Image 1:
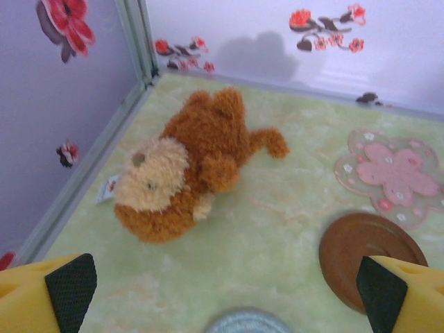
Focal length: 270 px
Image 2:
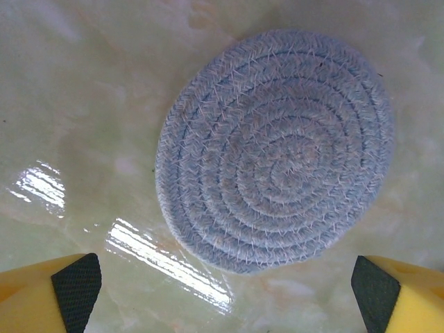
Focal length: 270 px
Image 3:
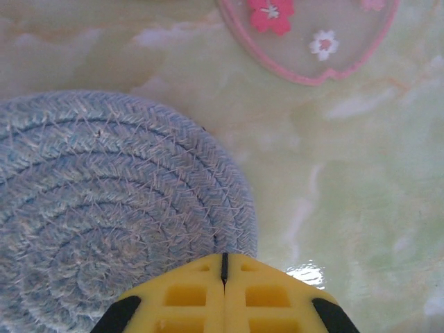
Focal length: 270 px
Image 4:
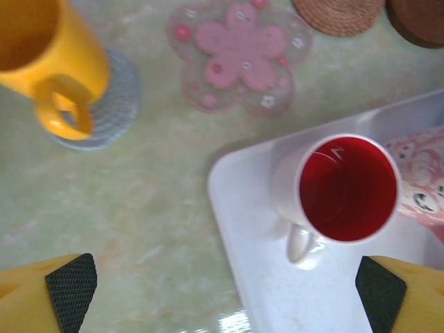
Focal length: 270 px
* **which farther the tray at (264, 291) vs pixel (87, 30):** The tray at (264, 291).
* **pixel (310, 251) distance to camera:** 0.23m.
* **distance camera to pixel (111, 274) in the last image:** 0.27m.
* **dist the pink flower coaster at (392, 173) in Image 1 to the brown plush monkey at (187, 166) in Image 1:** 0.28m.
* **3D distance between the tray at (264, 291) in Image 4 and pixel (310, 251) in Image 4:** 0.08m.
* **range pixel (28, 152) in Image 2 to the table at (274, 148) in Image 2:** 0.09m.
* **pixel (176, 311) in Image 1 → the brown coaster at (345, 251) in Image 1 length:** 0.19m.
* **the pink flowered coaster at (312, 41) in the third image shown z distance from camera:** 0.09m.
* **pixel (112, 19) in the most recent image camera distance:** 0.29m.
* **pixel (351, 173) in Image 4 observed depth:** 0.26m.
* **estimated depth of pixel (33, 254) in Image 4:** 0.27m.
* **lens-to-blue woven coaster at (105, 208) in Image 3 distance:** 0.09m.
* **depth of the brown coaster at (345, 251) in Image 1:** 0.29m.
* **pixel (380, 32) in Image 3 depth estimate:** 0.10m.
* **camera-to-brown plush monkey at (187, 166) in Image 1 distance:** 0.27m.
